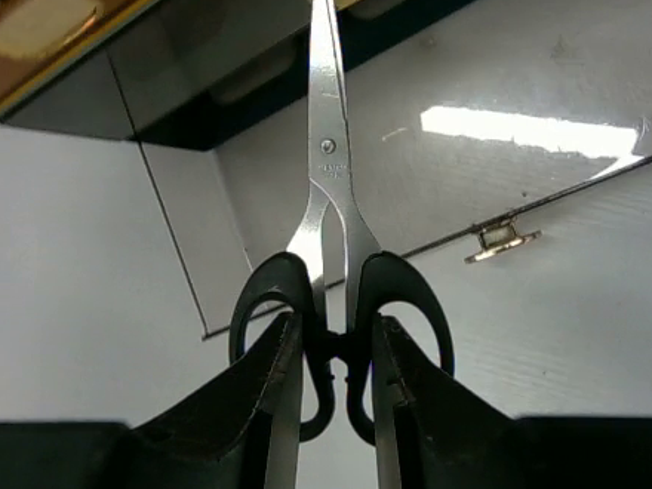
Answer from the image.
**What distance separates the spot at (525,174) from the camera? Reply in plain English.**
In camera coordinates, the spot at (525,174) has a depth of 317mm.

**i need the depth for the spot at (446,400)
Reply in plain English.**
The distance from the camera to the spot at (446,400) comes out to 87mm.

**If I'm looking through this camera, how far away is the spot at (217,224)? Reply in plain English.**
Relative to the camera, the spot at (217,224) sits at a depth of 399mm.

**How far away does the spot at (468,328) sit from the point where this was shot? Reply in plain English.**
The depth of the spot at (468,328) is 333mm.

